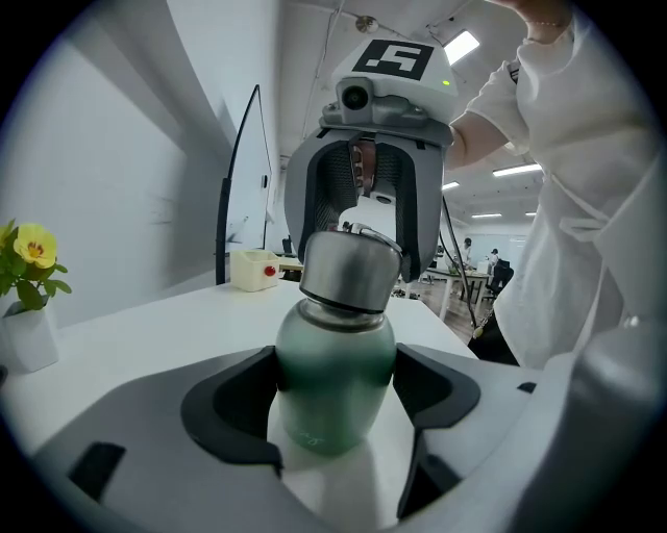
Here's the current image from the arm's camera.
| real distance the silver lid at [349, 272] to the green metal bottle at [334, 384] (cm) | 6.0 |
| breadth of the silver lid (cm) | 4.8 |
